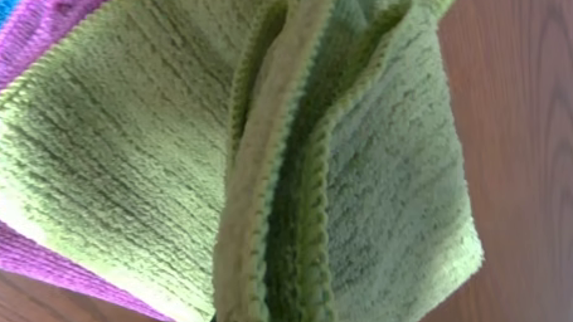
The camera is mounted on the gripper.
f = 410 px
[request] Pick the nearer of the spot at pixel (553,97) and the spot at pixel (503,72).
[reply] spot at pixel (503,72)
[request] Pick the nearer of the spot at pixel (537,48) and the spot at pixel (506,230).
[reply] spot at pixel (537,48)
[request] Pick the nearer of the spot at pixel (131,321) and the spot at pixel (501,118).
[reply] spot at pixel (131,321)
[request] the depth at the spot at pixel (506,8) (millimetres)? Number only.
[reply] 412
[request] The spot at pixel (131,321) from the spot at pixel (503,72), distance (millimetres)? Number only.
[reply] 424
